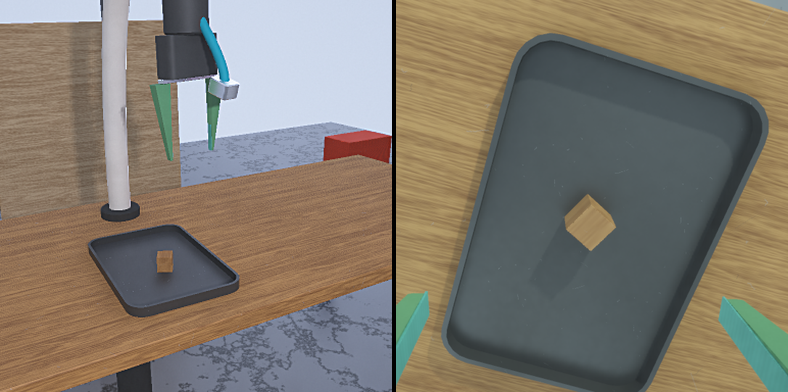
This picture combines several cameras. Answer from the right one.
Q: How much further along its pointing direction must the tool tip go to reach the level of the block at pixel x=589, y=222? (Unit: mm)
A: 183 mm forward.
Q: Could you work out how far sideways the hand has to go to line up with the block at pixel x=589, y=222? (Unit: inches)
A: I'd say 1.0 in to the right.
